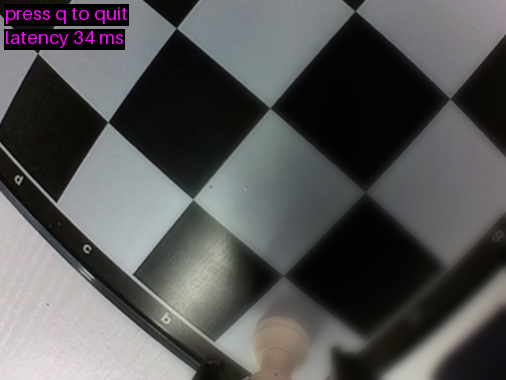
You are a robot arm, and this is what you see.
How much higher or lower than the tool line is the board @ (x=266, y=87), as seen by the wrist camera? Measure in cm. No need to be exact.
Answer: 6 centimeters up
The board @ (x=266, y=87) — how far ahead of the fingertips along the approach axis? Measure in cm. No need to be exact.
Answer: 4 centimeters
